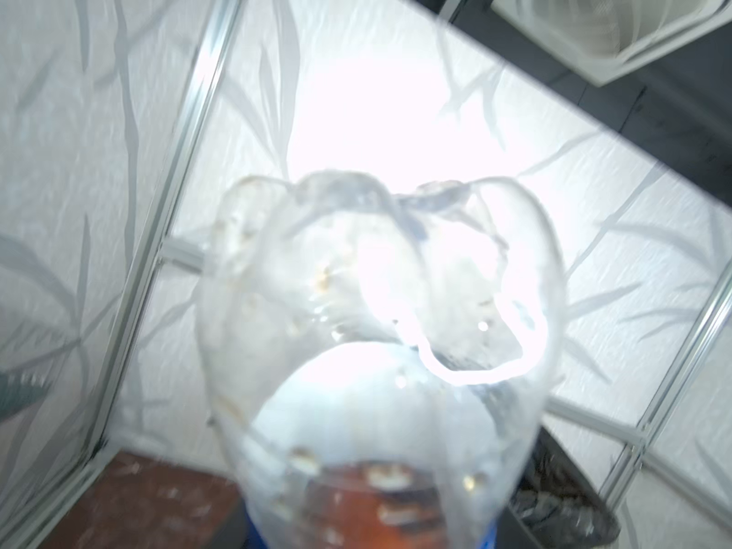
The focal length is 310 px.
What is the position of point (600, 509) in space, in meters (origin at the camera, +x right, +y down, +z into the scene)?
(0.277, 0.259, 0.358)

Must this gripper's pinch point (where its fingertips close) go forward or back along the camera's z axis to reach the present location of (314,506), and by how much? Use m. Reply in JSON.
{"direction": "back", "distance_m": 0.037}

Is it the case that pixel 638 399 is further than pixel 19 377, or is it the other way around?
pixel 638 399

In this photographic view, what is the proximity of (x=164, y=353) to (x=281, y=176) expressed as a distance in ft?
1.313

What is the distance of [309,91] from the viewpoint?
22.09 inches

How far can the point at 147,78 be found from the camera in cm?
41.2

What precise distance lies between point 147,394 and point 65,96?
0.524m

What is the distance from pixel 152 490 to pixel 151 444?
0.104m

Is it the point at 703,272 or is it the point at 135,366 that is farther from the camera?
the point at 703,272

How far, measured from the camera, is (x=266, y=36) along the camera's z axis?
0.536 m

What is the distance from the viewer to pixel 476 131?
608 millimetres

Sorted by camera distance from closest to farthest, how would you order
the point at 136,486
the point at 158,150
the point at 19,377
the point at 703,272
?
the point at 19,377 < the point at 158,150 < the point at 136,486 < the point at 703,272

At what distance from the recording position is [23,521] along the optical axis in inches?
19.33

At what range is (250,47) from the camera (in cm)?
53.6

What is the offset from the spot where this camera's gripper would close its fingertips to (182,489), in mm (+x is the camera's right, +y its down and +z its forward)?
(-346, 328, 493)

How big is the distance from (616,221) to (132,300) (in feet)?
3.273

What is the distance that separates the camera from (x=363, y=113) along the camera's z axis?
57.9cm

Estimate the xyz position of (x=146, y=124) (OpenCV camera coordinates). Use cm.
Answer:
(-31.2, -20.0, 44.3)

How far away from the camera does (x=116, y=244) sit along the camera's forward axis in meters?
0.481

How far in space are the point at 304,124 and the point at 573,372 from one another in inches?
31.49

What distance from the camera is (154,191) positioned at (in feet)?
1.707

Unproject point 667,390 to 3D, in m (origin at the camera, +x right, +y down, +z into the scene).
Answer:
(0.752, 0.269, 0.752)

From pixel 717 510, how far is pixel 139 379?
1195 millimetres

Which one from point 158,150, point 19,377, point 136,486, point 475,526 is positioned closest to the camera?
point 475,526

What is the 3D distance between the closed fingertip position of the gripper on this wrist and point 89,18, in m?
0.454

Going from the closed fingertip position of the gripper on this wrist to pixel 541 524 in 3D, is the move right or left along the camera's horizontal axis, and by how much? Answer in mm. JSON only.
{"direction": "right", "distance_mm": 182}
